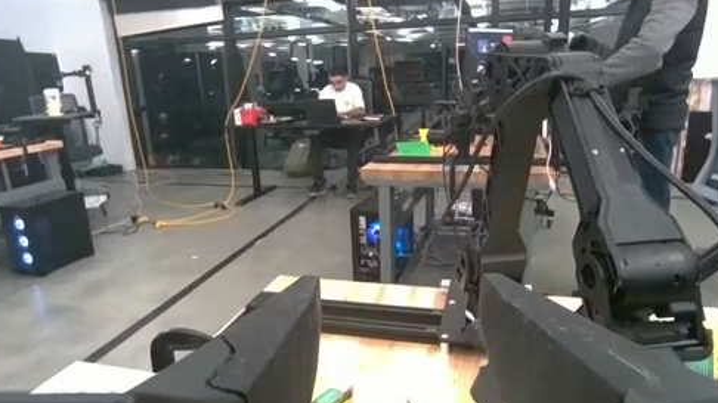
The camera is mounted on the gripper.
The estimated depth of the surface at 647,217 from the camera is 36 cm.
The camera sees the surface at 191,104 at a depth of 524 cm.
Relative to the camera, the surface at 226,294 sits at a depth of 284 cm.
